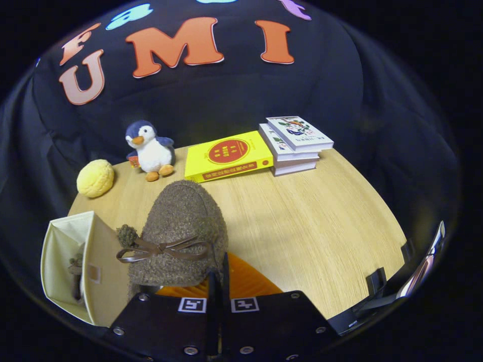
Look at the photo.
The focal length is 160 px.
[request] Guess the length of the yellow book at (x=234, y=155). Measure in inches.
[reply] 10.5 in
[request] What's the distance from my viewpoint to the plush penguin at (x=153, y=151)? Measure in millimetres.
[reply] 510 mm
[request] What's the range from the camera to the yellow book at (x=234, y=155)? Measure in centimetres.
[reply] 49.6 cm
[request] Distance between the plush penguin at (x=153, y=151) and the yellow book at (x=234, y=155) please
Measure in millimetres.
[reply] 267 mm
